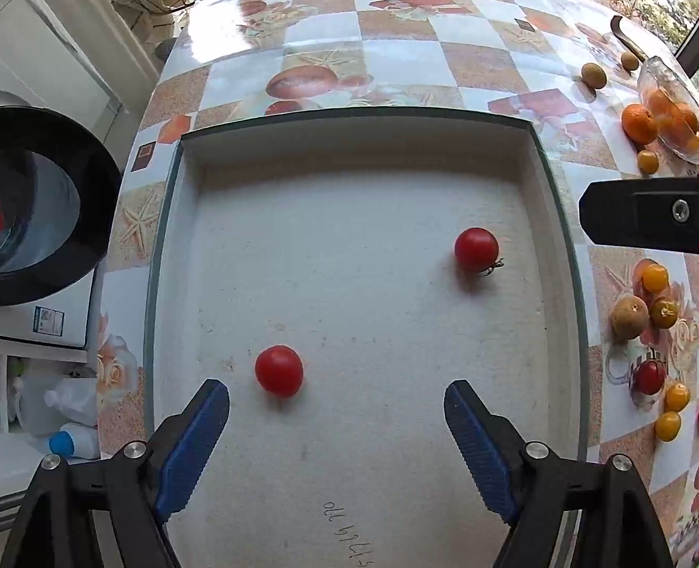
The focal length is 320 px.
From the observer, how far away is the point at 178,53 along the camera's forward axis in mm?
235

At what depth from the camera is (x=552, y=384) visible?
5.70 inches

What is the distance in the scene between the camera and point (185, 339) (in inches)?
6.44

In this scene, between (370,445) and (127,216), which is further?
(127,216)

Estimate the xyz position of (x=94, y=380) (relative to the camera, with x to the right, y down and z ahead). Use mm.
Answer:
(-622, 231, 588)

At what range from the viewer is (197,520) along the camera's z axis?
0.447ft

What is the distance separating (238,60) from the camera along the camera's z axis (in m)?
0.220

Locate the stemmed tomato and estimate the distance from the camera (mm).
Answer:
[476,251], 147 mm

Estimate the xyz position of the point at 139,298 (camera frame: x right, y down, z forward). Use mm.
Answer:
(-132, 8, 174)

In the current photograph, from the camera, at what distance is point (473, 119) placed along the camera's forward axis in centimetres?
15.7

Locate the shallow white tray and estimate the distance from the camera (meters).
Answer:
(550, 230), 0.149 meters

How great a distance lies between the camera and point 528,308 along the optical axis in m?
0.158

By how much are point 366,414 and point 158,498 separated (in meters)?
0.110

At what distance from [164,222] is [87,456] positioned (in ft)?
2.335

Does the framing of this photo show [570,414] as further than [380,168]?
No

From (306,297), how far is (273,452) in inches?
3.24

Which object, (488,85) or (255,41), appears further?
(255,41)

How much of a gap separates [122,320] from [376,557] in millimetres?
207

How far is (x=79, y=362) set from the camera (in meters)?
0.699
